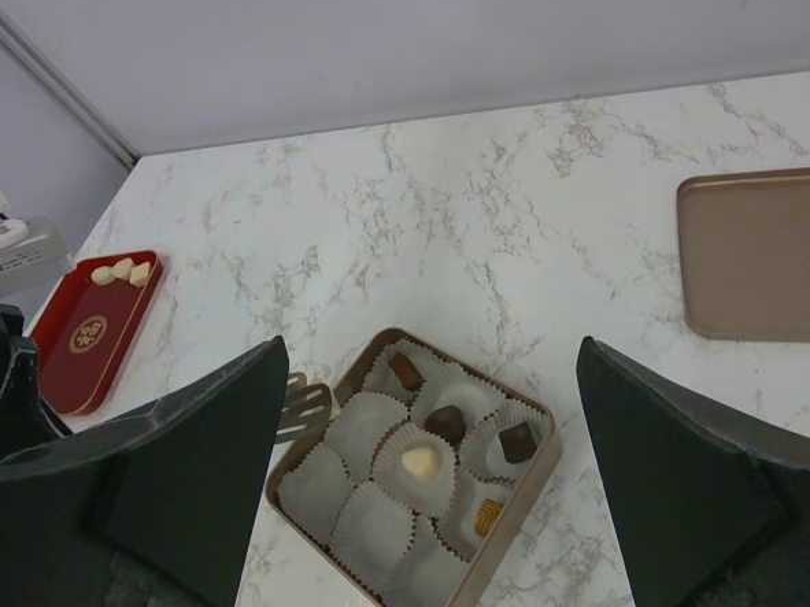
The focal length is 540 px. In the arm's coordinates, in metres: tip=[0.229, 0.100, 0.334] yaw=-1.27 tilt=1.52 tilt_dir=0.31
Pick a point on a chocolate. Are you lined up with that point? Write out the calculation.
Chocolate: at (446, 422)
Where the gripper would land, going straight down: (565, 560)
Gap right in the picture ≈ -0.082 m
Gap up in the picture ≈ 0.108 m
Picture right, in the arm's axes = (cos(yaw), sin(yaw)) = (cos(-1.27), sin(-1.27)) = (0.296, -0.955)
Picture up, in the arm's axes = (-sin(yaw), cos(yaw)) = (0.955, 0.296)
Move = gap right × picture right + gap up × picture up = -0.082 × (0.296, -0.955) + 0.108 × (0.955, 0.296) = (0.079, 0.110) m
Target = tip + move = (0.229, 0.100) + (0.079, 0.110) = (0.308, 0.210) m
Length of the move = √(0.079² + 0.110²) = 0.135 m
Lined up (within 0.02 m)? 0.135 ≥ 0.02, so no
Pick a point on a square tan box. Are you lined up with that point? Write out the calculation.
Square tan box: at (546, 456)
Where the gripper would land, going straight down: (565, 560)
Gap right in the picture ≈ -0.001 m
Gap up in the picture ≈ 0.065 m
Picture right, in the arm's axes = (cos(yaw), sin(yaw)) = (cos(-1.27), sin(-1.27)) = (0.296, -0.955)
Picture up, in the arm's axes = (-sin(yaw), cos(yaw)) = (0.955, 0.296)
Move = gap right × picture right + gap up × picture up = -0.001 × (0.296, -0.955) + 0.065 × (0.955, 0.296) = (0.062, 0.020) m
Target = tip + move = (0.229, 0.100) + (0.062, 0.020) = (0.291, 0.120) m
Length of the move = √(0.062² + 0.020²) = 0.065 m
Lined up (within 0.02 m)? 0.065 ≥ 0.02, so no
